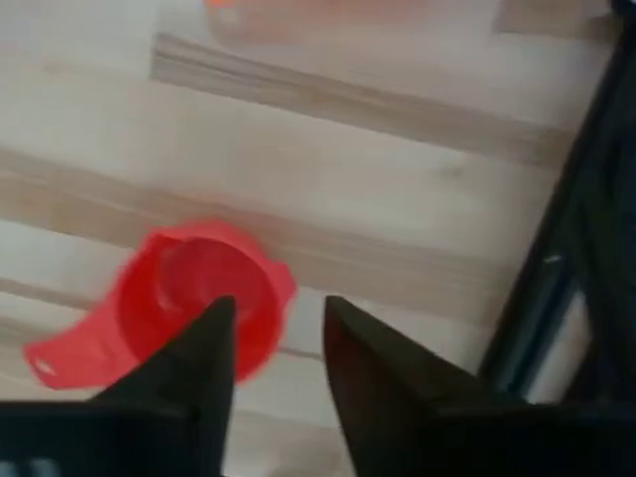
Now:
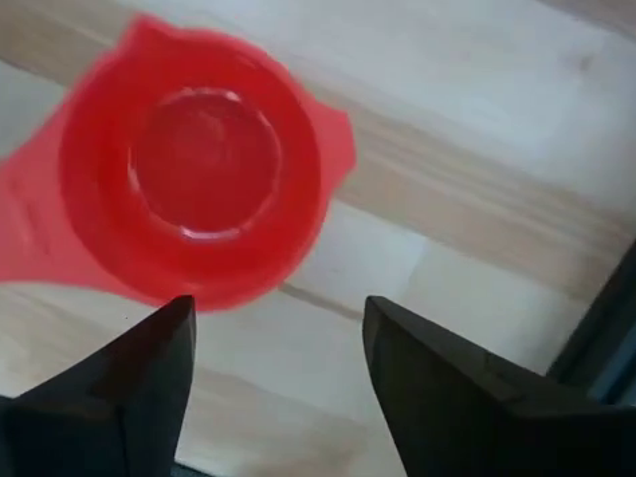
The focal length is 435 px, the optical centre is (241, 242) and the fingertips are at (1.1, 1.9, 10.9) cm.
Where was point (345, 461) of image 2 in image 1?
[337, 458]
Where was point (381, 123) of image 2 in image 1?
[322, 233]
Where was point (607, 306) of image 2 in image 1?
[502, 329]
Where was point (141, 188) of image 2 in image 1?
[171, 305]
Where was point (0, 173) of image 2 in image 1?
[82, 328]
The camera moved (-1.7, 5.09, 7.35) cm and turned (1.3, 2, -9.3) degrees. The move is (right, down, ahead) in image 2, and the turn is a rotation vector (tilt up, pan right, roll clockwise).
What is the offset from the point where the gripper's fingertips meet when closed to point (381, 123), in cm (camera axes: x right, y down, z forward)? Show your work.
In image 1: (322, 233)
Lens distortion: small
Without the rotation = (322, 233) rotated by (-1.3, -2, 9.3) degrees = (306, 255)
Disparity in y = 255 − 123 = 132 px
Pixels from centre = 255 − 242 = 13 px
Depth = (focal length × move down − pixels from centre × move ahead) ÷ disparity = (435 × 5.09 − 13 × 7.35) ÷ 132 = (2214.15 − 95.55) ÷ 132 = 2118.6 ÷ 132 = 16.1 cm
Right of the camera = (x − centre x) × depth ÷ focal length = (381 − 241) × 16.1 ÷ 435 = 5.2 cm
Down from the camera = (y − centre y) × depth ÷ focal length = (123 − 242) × 16.1 ÷ 435 = -4.4 cm
From the fingertips = (right, down, depth) − fingertips = (5.2, -4.4, 16.1) − (1.1, 1.9, 10.9) = (4.1, -6.3, 5.2) cm
Between the fingers? no
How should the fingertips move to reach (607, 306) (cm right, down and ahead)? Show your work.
In image 1: (502, 329)
Lens distortion: small
Without the rotation = (502, 329) rotated by (-1.3, -2, 9.3) degrees = (465, 377)
Disparity in x = 465 − 607 = -142 px
Pixels from centre = 465 − 241 = 224 px
Depth = (focal length × move right − pixels from centre × move ahead) ÷ disparity = (435 × (-1.7) − 224 × 7.35) ÷ (-142) = (-739.5 − 1646.4) ÷ (-142) = -2385.9 ÷ (-142) = 16.8 cm
Right of the camera ≈ 14.3 cm
Down from the camera ≈ 2.5 cm
From the fingertips = (right, down, depth) − fingertips = (14.3, 2.5, 16.8) − (1.1, 1.9, 10.9) = (13.2, 0.6, 5.9) cm
Between the fingers? no
